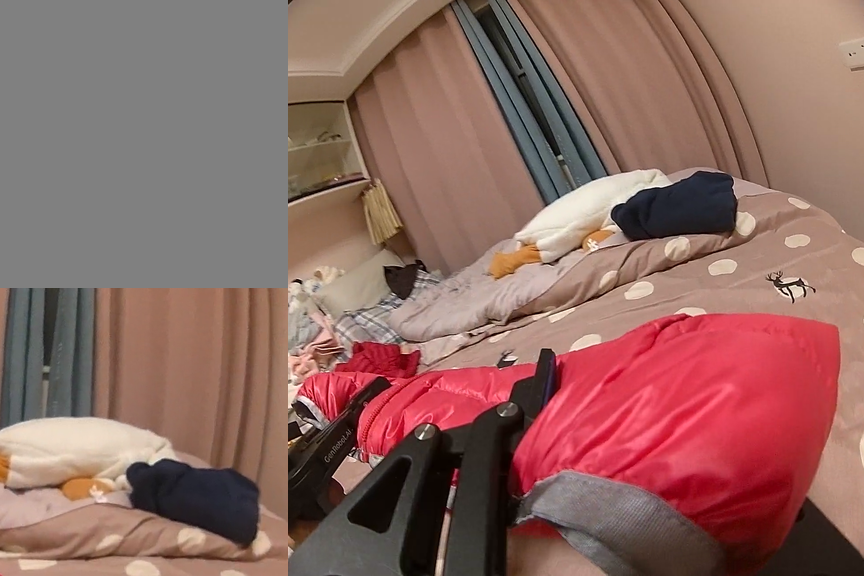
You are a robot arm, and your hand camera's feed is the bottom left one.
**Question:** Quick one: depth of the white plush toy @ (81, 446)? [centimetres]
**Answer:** Approximately 84.4cm.

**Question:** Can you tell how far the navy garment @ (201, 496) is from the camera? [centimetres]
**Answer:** Approximately 75.1cm.

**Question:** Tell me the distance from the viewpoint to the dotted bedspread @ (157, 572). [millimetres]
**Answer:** Maybe 608mm.

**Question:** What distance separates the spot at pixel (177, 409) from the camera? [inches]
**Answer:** The depth is 61.6in.

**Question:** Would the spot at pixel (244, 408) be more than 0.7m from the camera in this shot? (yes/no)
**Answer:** yes

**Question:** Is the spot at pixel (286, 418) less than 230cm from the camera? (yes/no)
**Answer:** yes

